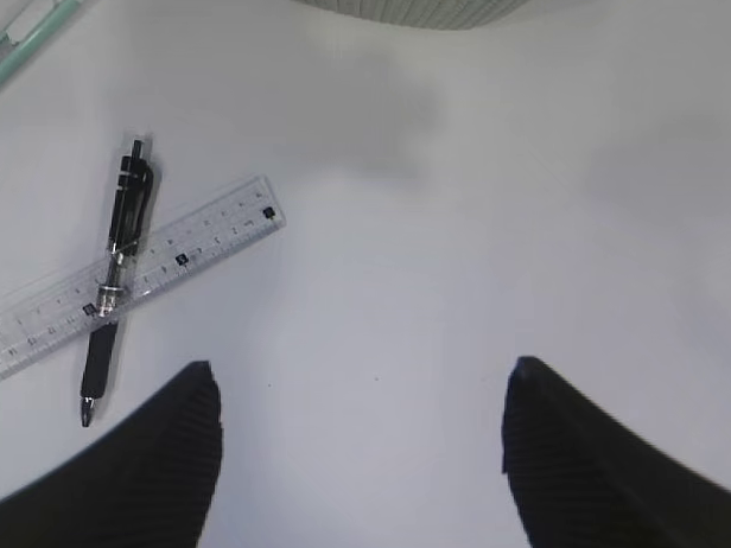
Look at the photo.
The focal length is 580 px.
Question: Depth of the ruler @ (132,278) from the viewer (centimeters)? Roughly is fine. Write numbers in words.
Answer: Thirty centimetres.

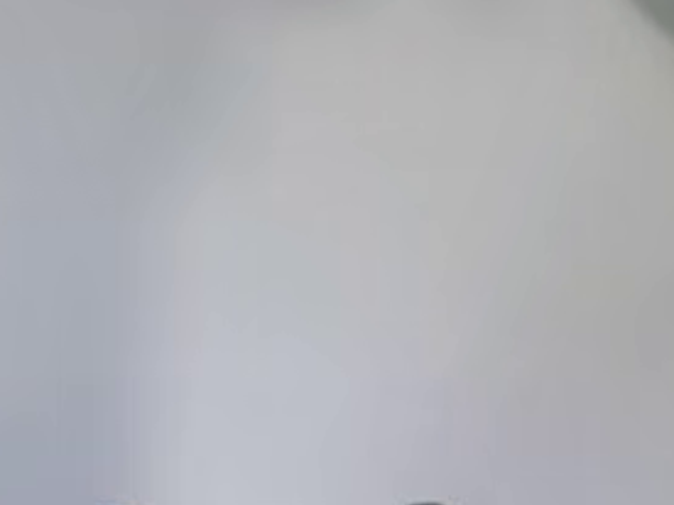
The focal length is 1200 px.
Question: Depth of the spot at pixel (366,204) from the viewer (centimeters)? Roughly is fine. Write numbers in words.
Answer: Twenty-nine centimetres.

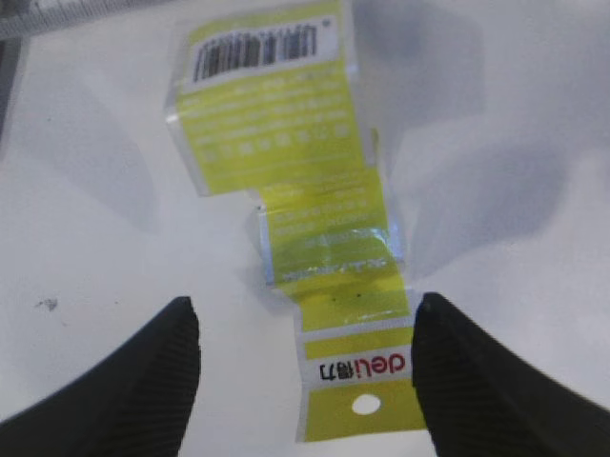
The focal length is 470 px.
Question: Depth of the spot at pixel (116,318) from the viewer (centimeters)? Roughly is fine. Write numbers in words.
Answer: Sixteen centimetres.

